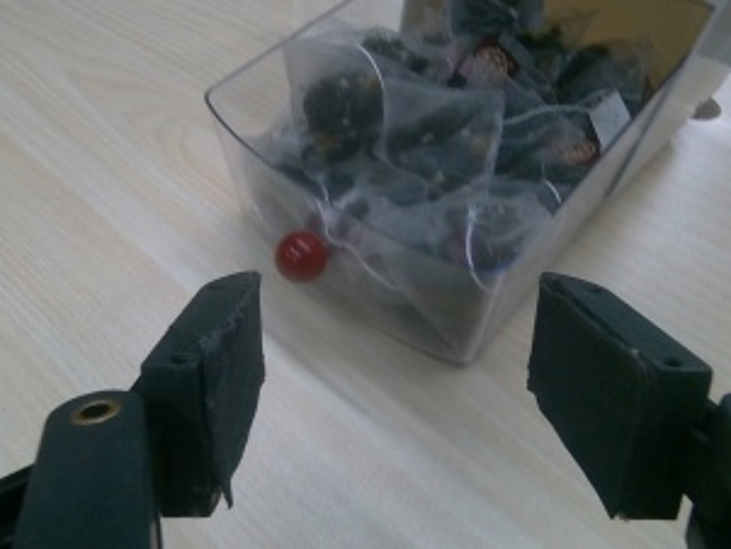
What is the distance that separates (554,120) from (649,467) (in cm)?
15.4

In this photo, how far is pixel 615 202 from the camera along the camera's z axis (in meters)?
0.267

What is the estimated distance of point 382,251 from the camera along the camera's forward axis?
159 millimetres

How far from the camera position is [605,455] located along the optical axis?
0.077 m

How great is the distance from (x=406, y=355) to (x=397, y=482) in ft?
0.152

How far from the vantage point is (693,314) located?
0.726 feet

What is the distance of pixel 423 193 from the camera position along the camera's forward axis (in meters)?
0.181

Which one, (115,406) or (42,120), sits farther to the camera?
(42,120)

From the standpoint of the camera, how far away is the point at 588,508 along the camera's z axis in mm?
162

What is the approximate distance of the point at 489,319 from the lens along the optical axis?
0.166 m

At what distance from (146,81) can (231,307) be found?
0.870 feet

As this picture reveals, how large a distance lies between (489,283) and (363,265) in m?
0.042

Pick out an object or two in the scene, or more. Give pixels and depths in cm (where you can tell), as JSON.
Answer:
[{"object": "clear drawer", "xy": [467, 210]}, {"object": "red knob", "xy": [304, 256], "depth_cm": 17.1}]

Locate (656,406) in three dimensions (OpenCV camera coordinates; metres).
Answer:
(0.038, 0.017, 0.069)

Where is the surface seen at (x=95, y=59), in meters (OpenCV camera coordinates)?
(-0.162, -0.129, 0.309)

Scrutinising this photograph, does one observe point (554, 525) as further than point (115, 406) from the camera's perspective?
Yes

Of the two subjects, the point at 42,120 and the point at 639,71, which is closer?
the point at 639,71

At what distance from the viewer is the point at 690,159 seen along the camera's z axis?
0.993 feet
